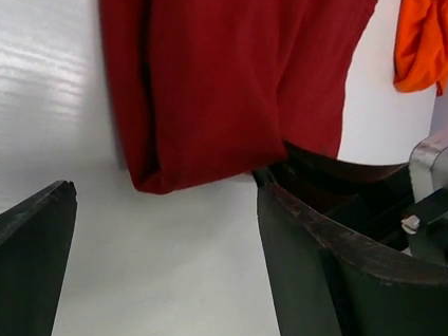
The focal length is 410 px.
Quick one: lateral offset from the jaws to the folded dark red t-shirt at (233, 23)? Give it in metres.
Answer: Close to 0.033 m right.
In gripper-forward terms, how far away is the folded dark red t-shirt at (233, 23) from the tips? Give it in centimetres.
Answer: The folded dark red t-shirt at (233, 23) is 10.5 cm ahead.
